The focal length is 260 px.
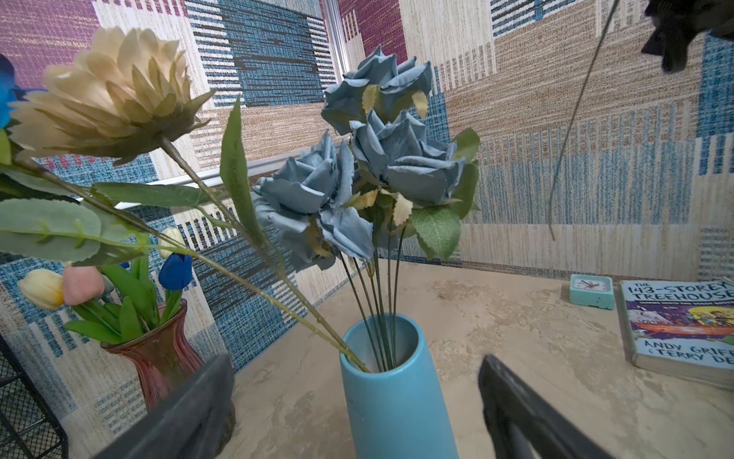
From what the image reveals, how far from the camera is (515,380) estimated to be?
0.257 feet

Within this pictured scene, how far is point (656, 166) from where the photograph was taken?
46.4 cm

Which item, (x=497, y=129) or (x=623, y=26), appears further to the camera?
(x=497, y=129)

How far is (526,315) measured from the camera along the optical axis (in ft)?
1.62

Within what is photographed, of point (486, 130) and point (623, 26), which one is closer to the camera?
point (623, 26)

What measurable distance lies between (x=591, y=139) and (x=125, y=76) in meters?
0.70

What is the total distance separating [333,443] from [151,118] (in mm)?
418

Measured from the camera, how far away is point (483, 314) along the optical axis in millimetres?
528

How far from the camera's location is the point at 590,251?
567 mm

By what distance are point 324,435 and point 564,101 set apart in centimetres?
71.0

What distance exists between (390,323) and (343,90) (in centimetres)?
18.8

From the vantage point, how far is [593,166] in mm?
517

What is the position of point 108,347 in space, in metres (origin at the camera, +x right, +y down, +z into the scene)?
(-0.295, 0.142, 0.310)

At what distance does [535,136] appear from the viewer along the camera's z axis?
56.3cm

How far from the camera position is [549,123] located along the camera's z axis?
540 millimetres

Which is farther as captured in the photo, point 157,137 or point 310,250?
point 310,250

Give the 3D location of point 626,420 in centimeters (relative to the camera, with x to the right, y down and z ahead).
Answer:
(32.5, 22.0, 30.5)

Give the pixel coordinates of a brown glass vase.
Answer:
(159, 357)
